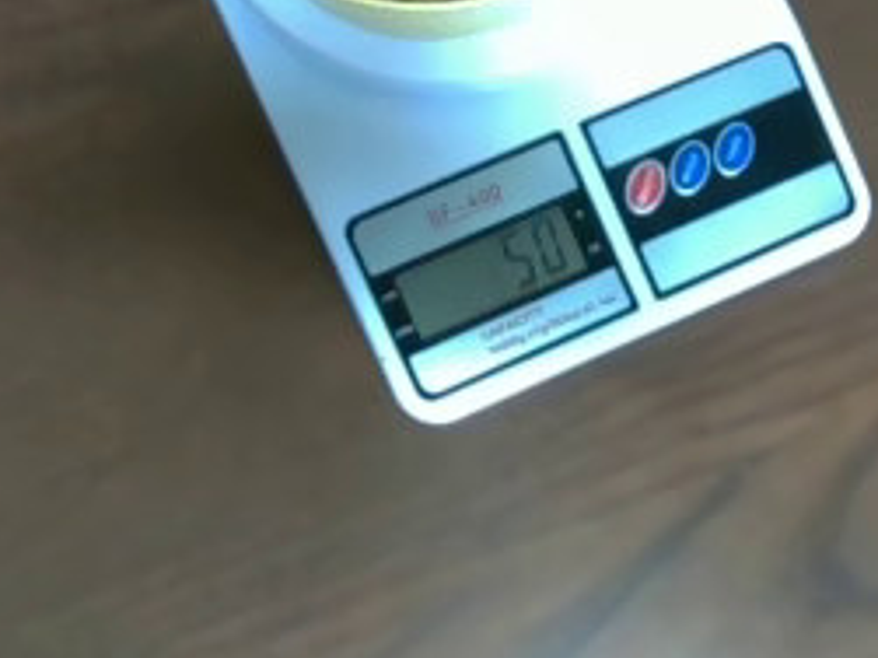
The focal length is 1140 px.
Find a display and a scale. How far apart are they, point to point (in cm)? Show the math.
Display: at (522, 260), depth ≈ 32.2 cm
Scale: at (568, 169), depth ≈ 32.4 cm
Offset across the image ≈ 2.9 cm
Depth offset = 32.4 - 32.2 = 0.2 cm
Distance = √(offset across the image² + depth offset²) = √(2.9² + 0.2²) = 2.9 cm
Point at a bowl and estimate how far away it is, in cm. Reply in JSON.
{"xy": [397, 12], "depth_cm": 26.9}
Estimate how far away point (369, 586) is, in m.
0.33
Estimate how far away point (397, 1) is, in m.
0.27
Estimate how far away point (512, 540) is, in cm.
33.2
